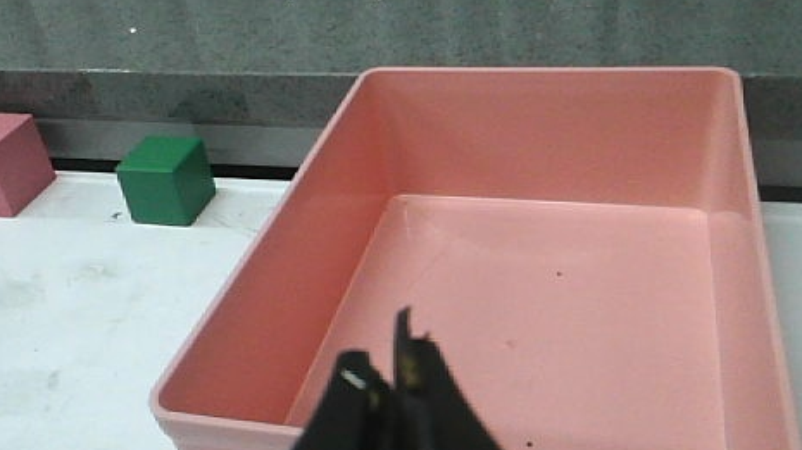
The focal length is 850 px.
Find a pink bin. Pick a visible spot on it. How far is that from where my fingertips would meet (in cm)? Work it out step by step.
Where the fingertips would meet: pixel (396, 413), depth ≈ 11.7 cm
Pink bin: pixel (561, 221), depth ≈ 57.3 cm
Ahead = object depth - fingertip depth = 57.3 - 11.7 = 45.6 cm
Right of the fingertips ≈ 12.3 cm
Down from the fingertips ≈ -0.4 cm
Distance = √(ahead² + right² + down²) = √(45.6² + 12.3² + (-0.4)²) = 47.2 cm
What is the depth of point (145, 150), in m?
0.635
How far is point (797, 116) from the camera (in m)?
0.536
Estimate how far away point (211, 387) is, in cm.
38.5
